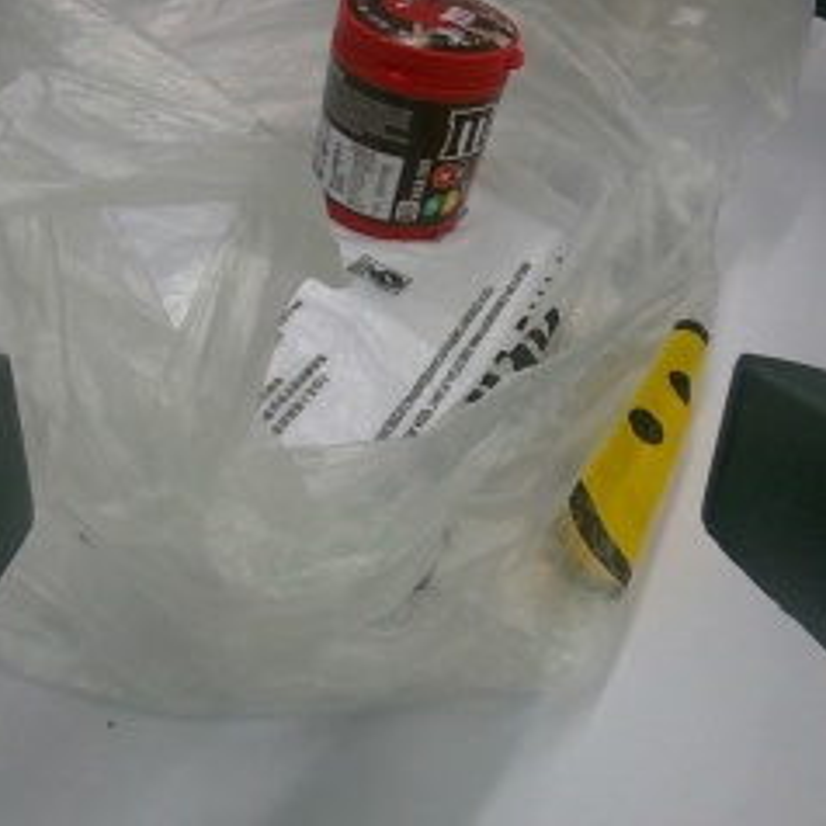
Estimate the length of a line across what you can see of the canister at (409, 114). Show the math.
Real span ≈ 5.9 cm
Opposite edges: (325, 105), (490, 123)
Apparent span = √((490 - 325)² + (123 - 105)²) = 166 px
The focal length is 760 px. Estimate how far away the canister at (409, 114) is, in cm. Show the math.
Depth = focal length × real span / apparent span = 760 × 5.9 / 166 = 27.0 cm
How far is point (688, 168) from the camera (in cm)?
31.2
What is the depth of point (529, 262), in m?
0.30
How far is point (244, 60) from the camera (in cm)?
40.3
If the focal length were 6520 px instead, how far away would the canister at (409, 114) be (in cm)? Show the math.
Depth = focal length × real span / apparent span = 6520 × 5.9 / 166 = 231.7 cm
